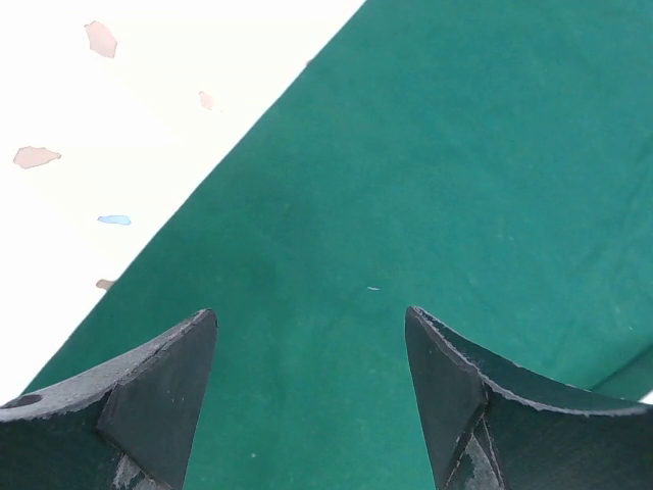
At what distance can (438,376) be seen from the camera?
10.6 cm

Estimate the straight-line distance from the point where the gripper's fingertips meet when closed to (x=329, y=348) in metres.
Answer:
0.105

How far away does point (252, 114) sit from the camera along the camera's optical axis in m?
0.234

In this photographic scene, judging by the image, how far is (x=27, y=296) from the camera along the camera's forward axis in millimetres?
188

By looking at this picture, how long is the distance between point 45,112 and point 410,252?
8.71 inches

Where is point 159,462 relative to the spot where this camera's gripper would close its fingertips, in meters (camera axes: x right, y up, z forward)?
(-0.034, -0.028, -0.052)

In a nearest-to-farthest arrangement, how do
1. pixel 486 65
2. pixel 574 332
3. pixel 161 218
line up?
pixel 161 218
pixel 486 65
pixel 574 332

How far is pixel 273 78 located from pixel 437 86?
0.121m

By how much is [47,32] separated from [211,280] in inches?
5.80

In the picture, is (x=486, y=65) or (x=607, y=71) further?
(x=607, y=71)

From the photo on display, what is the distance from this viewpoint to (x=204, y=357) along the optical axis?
0.433 feet

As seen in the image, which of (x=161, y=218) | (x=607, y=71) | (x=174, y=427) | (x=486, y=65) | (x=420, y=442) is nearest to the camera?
(x=174, y=427)

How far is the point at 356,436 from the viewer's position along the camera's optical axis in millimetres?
252

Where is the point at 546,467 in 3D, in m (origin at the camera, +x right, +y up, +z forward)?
(0.031, -0.032, 0.057)

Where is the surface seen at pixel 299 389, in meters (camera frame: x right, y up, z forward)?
(-0.020, -0.085, 0.238)

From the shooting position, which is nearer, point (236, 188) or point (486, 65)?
point (236, 188)

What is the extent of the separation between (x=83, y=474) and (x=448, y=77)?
30.6cm

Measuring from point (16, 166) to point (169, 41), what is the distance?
101 millimetres

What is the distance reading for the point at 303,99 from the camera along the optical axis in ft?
0.807

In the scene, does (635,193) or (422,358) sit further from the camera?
(635,193)

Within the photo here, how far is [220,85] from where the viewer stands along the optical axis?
0.745 feet

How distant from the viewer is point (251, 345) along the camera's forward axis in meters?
0.228

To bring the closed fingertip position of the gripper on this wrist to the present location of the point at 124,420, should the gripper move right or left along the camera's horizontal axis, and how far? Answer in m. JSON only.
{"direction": "left", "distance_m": 0.034}

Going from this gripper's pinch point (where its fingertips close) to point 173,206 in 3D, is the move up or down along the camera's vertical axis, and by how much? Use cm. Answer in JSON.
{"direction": "up", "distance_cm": 4.7}

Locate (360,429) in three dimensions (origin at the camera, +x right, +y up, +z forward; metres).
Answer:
(0.018, -0.115, 0.253)

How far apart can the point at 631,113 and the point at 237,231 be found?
39.1 centimetres

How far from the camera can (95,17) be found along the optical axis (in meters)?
0.203
